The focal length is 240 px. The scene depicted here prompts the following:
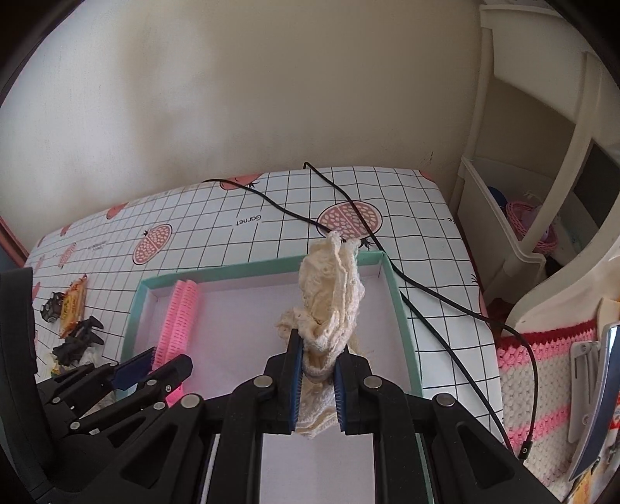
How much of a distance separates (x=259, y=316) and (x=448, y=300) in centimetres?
16.0

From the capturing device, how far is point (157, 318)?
0.199 meters

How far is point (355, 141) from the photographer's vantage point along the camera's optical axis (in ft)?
1.105

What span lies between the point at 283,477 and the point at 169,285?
193mm

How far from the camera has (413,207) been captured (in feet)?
0.836

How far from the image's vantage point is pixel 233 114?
30.3cm

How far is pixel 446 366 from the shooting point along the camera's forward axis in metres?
0.155

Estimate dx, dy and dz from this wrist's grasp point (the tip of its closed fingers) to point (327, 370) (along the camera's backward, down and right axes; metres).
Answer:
(0.032, 0.006, 0.005)

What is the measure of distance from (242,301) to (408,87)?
36.1cm

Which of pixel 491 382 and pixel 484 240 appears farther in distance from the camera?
pixel 484 240

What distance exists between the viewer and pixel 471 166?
0.286 meters

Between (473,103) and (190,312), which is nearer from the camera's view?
(190,312)

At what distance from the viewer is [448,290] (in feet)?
0.623

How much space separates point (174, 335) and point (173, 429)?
0.132 m

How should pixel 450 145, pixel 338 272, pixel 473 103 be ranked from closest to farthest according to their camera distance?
pixel 338 272
pixel 473 103
pixel 450 145

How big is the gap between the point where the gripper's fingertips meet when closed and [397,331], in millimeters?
65

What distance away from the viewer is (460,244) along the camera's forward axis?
0.718 feet

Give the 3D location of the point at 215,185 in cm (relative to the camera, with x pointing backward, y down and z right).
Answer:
(-32.1, -13.3, -15.0)

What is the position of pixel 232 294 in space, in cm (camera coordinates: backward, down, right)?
(-20.5, 1.9, -7.3)

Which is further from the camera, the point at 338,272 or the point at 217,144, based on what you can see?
the point at 217,144

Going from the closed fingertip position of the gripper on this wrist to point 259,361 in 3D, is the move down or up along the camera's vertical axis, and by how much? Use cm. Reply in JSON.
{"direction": "down", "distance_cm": 3.0}

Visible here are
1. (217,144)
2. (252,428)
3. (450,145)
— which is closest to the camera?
(252,428)

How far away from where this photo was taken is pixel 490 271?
264mm

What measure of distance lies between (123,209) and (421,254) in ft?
1.655

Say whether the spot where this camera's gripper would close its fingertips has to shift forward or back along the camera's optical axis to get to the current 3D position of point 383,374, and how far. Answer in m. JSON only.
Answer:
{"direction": "forward", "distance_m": 0.026}

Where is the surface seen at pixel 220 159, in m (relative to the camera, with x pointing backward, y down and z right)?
(-0.371, -0.207, -0.170)

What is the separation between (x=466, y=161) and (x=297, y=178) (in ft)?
0.899
